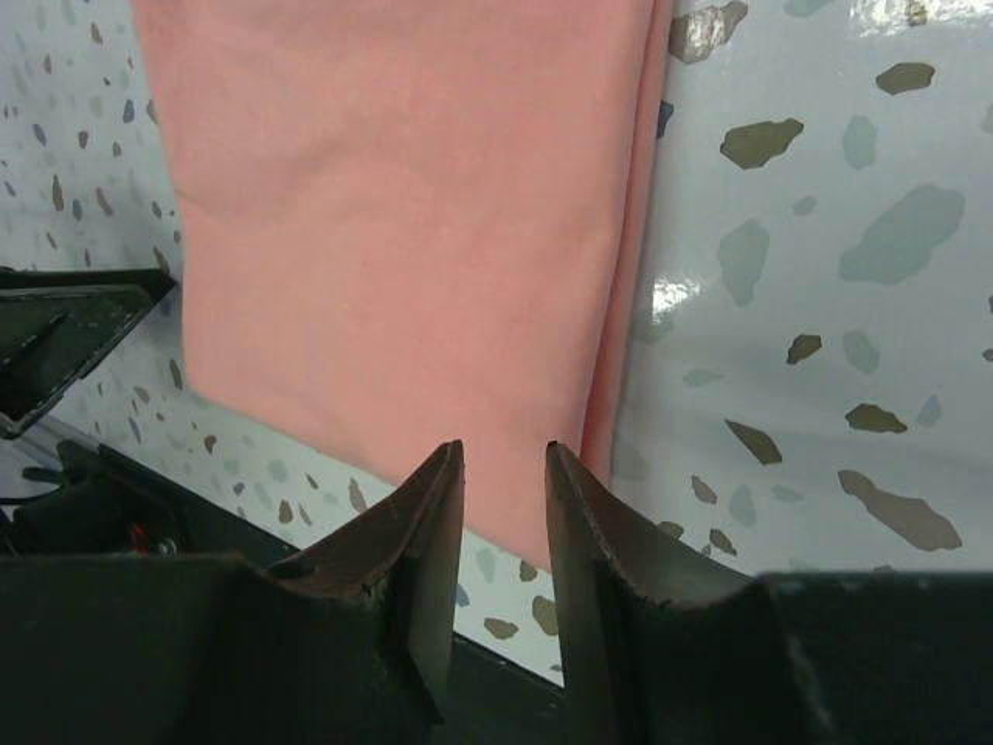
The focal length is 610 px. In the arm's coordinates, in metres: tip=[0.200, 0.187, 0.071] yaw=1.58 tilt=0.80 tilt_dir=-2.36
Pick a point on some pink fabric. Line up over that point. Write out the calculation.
Pink fabric: at (411, 179)
Where the gripper would land: (602, 395)
Gap right in the image: about -0.068 m
Gap up in the image: about 0.063 m
Image right, in the arm's axes = (cos(yaw), sin(yaw)) = (cos(1.58), sin(1.58)) = (-0.009, 1.000)
Image up, in the arm's axes = (-sin(yaw), cos(yaw)) = (-1.000, -0.009)
Move = gap right * image right + gap up * image up = -0.068 * (-0.009, 1.000) + 0.063 * (-1.000, -0.009) = (-0.062, -0.069) m
New position = tip + move = (0.200, 0.187) + (-0.062, -0.069) = (0.138, 0.118) m
Length of the move = sqrt((-0.062)^2 + (-0.069)^2) = 0.093 m
Lined up before moving (within 0.02 m)? 0.093 >= 0.02, so no
